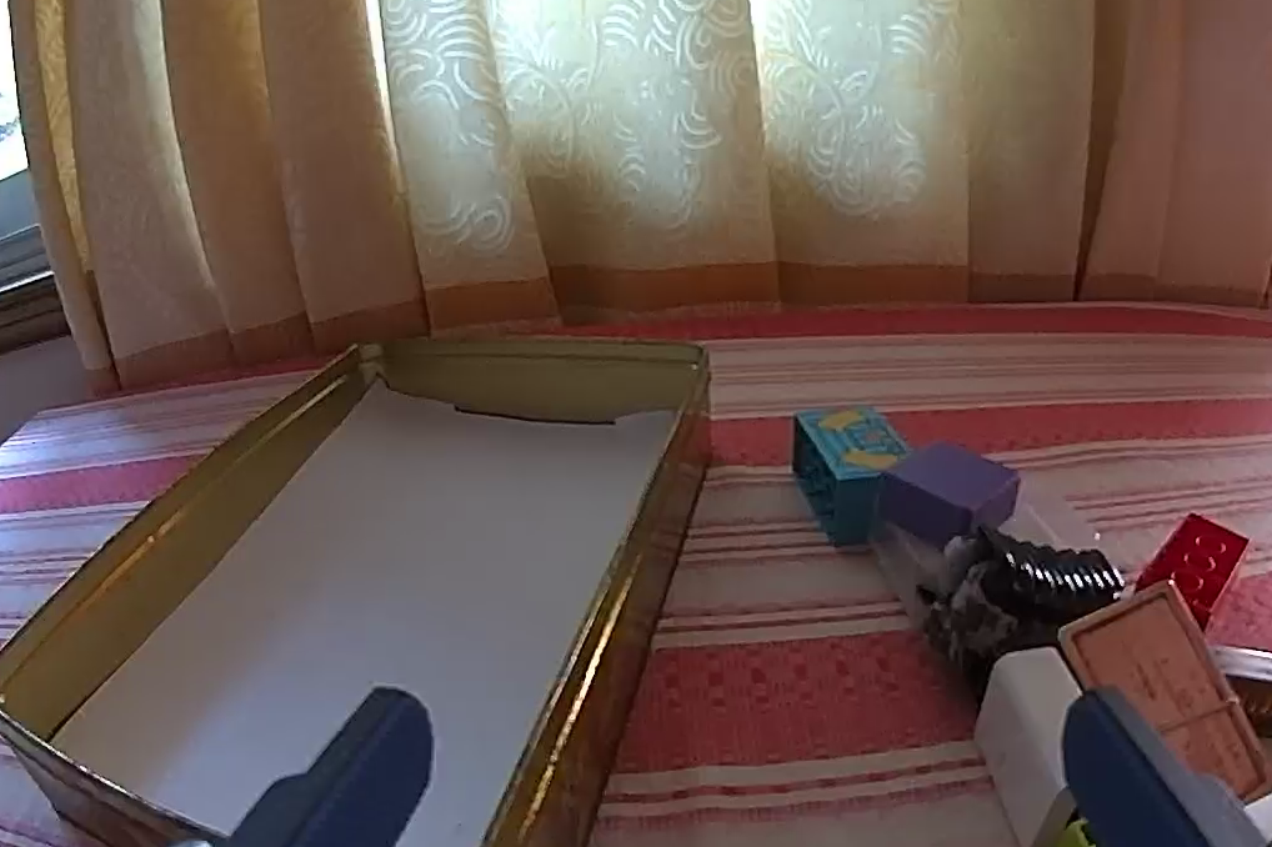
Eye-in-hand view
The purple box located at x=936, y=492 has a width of 4.6 cm.
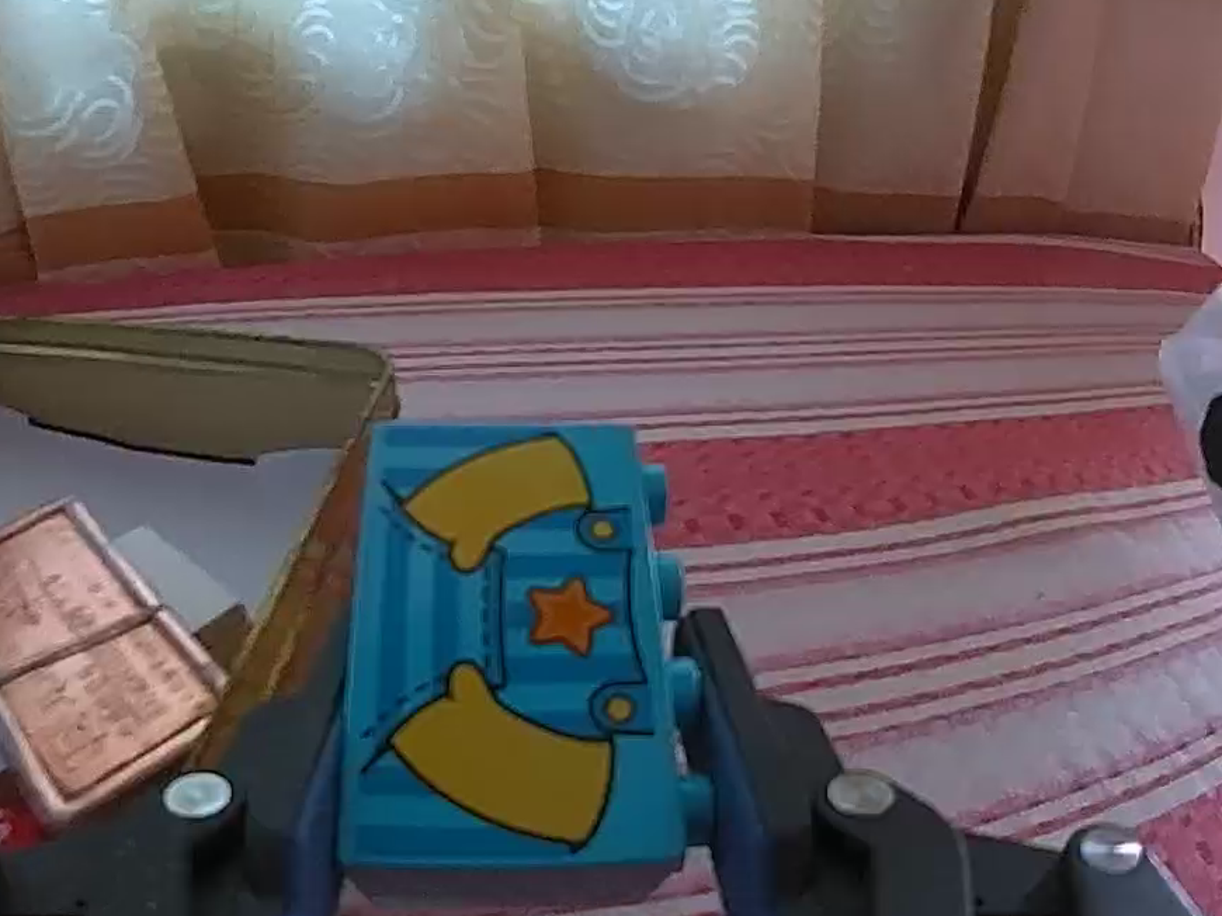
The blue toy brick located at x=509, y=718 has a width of 3.7 cm.
